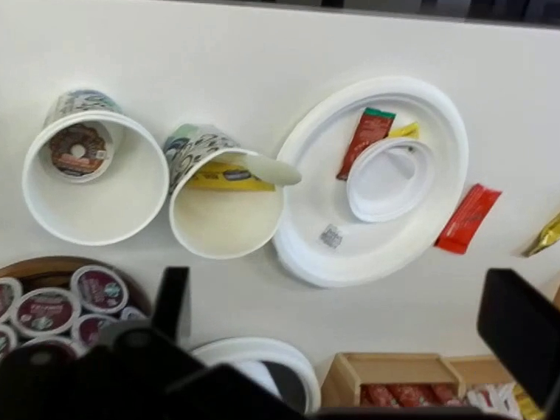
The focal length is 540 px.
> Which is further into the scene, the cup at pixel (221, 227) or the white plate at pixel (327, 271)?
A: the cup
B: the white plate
B
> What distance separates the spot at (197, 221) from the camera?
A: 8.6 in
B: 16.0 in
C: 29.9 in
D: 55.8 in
B
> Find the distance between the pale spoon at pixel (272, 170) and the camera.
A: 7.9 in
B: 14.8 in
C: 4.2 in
B
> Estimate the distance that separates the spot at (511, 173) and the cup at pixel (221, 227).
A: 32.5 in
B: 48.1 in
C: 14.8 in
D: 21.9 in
C
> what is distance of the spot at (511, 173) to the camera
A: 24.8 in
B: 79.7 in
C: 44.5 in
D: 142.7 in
A
